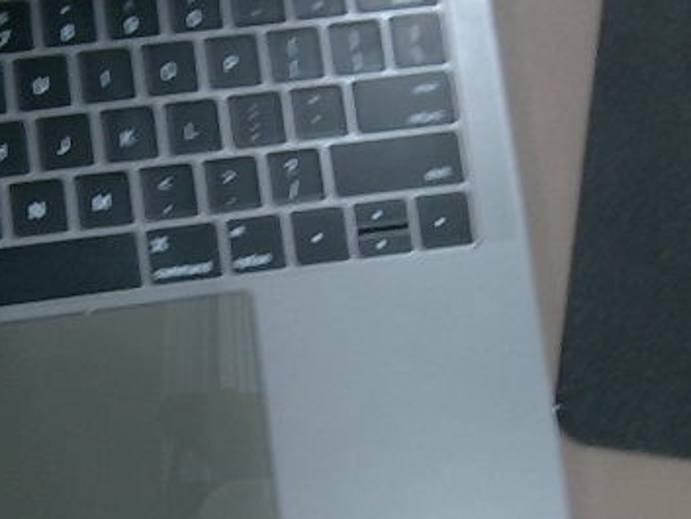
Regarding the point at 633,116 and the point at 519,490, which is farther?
the point at 633,116

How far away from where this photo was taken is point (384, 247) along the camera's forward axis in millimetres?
279

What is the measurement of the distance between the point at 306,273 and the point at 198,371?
0.044 metres

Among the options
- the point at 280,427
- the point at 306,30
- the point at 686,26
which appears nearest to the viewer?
the point at 280,427

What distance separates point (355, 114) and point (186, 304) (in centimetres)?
7.8

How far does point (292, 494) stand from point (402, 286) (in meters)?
0.070

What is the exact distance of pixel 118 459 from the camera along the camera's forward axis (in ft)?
0.845

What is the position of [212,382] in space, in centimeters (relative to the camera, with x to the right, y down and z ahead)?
(-3.9, 3.6, 26.5)

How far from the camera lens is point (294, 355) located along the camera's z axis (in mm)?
270

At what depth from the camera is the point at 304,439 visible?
0.266 metres

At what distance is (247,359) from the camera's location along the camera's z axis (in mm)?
267

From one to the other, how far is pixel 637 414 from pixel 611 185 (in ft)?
0.240

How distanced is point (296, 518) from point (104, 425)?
0.205 ft

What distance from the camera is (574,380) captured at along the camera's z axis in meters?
0.288

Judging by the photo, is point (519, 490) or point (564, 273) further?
point (564, 273)

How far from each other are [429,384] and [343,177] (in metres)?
0.068

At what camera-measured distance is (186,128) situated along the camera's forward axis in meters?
0.276

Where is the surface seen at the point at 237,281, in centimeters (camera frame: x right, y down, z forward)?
(-3.2, 0.6, 27.1)

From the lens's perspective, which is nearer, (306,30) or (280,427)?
(280,427)

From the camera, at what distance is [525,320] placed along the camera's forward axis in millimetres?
283

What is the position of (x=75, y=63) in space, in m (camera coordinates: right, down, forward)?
(-0.082, -0.059, 0.275)

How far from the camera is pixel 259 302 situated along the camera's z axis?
0.888 ft

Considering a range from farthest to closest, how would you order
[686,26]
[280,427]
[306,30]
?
1. [686,26]
2. [306,30]
3. [280,427]
